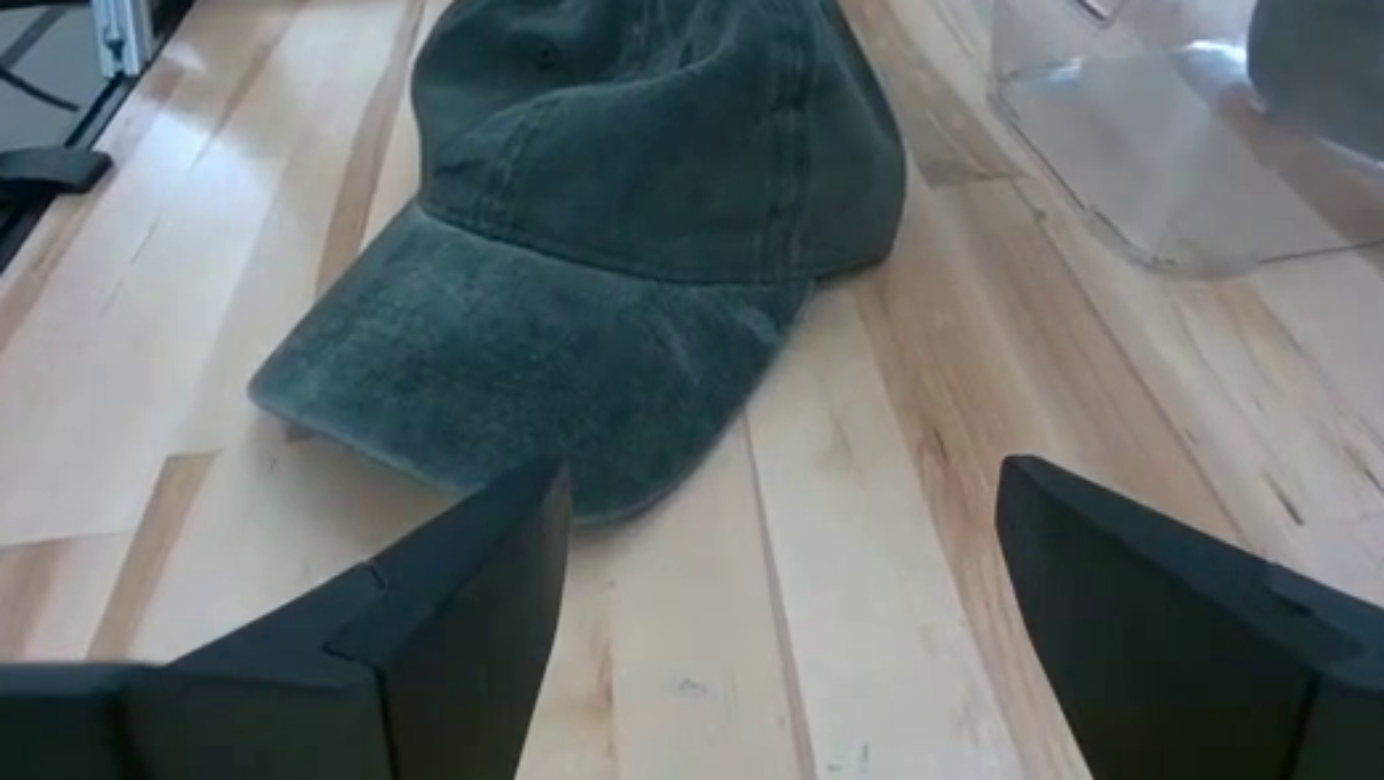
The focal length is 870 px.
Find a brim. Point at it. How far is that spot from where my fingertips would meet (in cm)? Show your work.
Where the fingertips would meet: at (786, 483), depth ≈ 10.9 cm
Brim: at (483, 356), depth ≈ 23.0 cm
Forward = object depth − fingertip depth = 23.0 − 10.9 = 12.1 cm
Right of the fingertips ≈ -6.9 cm
Down from the fingertips ≈ -1.3 cm
Straight-line distance = √(forward² + right² + down²) = √(12.1² + (-6.9)² + (-1.3)²) = 14.0 cm
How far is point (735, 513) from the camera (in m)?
0.237
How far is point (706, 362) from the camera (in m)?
0.254
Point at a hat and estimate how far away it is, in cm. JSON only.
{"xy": [666, 160], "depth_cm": 25.1}
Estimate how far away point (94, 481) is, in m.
0.258
